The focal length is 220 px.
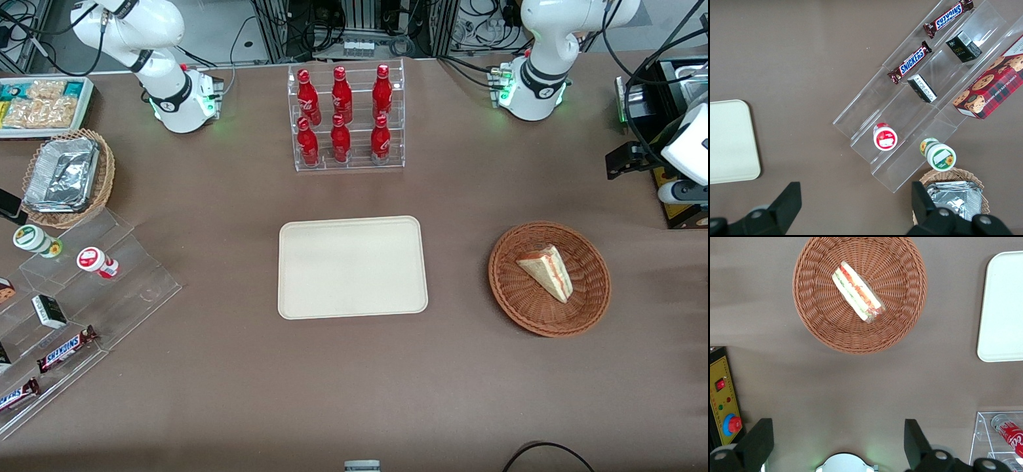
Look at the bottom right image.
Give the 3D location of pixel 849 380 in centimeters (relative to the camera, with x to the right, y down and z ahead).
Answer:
(-4.8, 7.3, 62.1)

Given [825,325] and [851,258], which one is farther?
[825,325]

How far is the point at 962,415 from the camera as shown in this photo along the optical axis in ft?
2.182

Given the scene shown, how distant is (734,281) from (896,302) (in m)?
0.398

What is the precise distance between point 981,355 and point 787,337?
1.676 ft

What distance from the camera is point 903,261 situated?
0.493 meters

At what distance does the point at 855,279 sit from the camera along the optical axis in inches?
17.90

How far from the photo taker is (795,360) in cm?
59.8

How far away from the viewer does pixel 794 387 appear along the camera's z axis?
0.628m

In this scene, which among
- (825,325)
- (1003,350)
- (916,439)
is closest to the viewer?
(916,439)

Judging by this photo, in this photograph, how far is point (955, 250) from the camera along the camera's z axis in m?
0.509

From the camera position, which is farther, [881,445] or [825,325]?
[881,445]

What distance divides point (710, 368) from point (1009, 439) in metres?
0.784

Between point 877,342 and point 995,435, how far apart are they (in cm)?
47.8

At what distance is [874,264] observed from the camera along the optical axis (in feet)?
1.649

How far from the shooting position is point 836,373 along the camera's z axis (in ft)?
2.010

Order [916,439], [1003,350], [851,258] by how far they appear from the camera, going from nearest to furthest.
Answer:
1. [916,439]
2. [851,258]
3. [1003,350]

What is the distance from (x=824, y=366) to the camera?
0.605 meters

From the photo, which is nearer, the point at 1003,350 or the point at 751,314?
the point at 751,314

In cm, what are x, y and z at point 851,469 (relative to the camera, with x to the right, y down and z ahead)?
(-4.3, 33.5, 65.4)

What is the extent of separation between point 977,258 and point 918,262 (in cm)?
15.7

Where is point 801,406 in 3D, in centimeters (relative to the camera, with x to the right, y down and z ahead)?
(-19.0, 15.1, 64.9)

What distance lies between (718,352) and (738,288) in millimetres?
174
